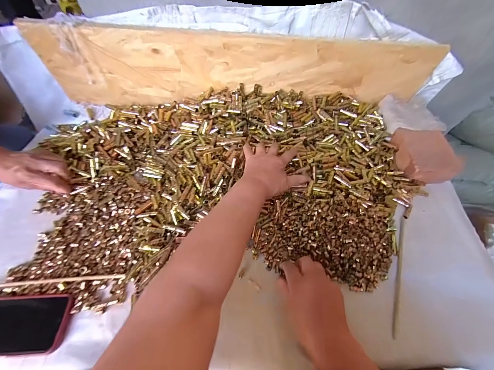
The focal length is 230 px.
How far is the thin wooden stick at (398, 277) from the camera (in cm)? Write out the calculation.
Opposite edges: (402, 215), (394, 339)
Physical size ≈ 23.1 cm
Size in pixels = sqrt((402 - 394)^2 + (339 - 215)^2) = 124 px
Depth = focal length * physical size / size in pixels = 230 * 23.1 / 124 = 42.8 cm
